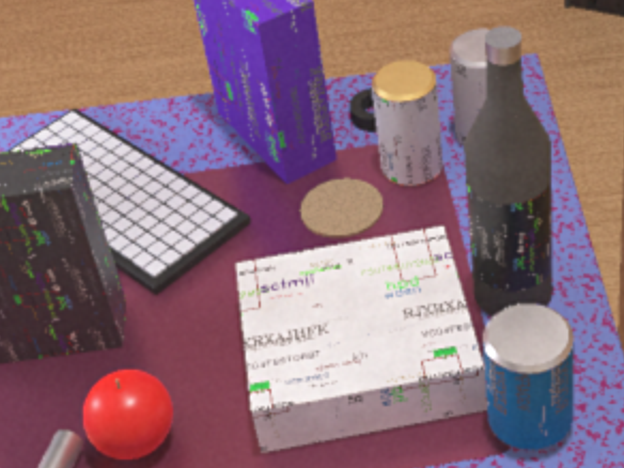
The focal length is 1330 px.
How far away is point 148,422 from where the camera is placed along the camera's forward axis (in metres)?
1.151

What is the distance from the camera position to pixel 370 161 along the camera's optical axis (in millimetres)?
1437

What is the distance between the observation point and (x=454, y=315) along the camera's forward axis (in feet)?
3.892

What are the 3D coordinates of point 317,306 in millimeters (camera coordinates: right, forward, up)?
(5, 1215, -66)

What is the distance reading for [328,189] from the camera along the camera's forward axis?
140.8cm

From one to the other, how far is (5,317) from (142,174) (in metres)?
0.259

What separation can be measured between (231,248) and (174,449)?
0.249m

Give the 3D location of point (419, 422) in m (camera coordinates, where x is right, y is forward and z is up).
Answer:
(0.095, 1.177, -0.165)

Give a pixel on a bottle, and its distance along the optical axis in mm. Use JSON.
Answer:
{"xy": [509, 186], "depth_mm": 1131}

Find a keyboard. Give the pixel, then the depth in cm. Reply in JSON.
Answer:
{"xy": [144, 204], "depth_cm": 140.8}

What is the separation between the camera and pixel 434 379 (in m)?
1.140

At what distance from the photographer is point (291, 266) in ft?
4.124

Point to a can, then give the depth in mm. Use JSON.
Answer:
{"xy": [528, 377], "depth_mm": 1071}

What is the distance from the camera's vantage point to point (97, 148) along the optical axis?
148.5 cm

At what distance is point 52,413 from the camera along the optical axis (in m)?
1.242

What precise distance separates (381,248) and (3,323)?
357mm

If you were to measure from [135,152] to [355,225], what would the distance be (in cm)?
27.5
